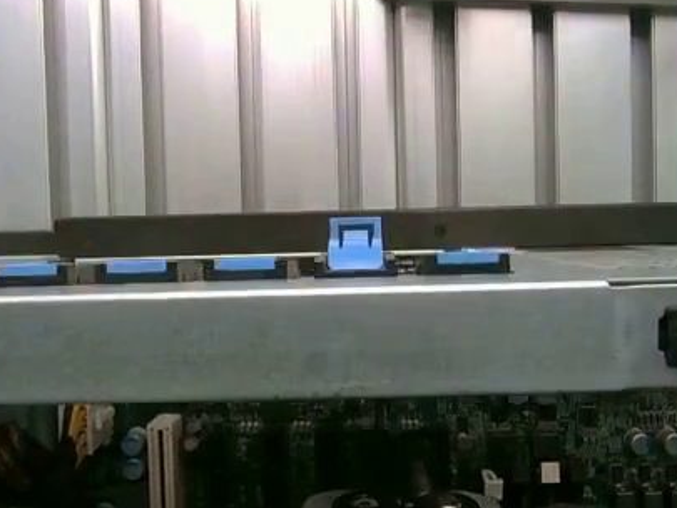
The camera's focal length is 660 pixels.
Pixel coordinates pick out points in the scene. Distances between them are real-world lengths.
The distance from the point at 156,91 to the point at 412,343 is 0.20 metres.
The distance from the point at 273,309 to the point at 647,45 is 0.23 metres.
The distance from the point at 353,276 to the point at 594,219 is 0.16 metres.
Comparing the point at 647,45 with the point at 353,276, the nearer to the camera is the point at 353,276.
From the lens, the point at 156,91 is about 0.27 metres away.
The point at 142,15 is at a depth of 0.27 metres.
